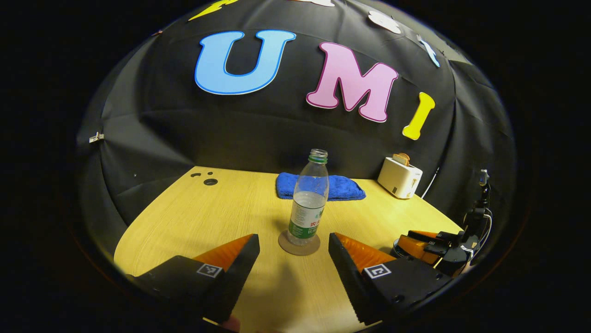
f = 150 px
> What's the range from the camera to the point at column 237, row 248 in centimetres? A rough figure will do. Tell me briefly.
Around 11 centimetres.
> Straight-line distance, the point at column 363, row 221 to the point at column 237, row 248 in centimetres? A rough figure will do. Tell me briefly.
It's about 37 centimetres.
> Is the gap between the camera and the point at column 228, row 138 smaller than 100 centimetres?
Yes
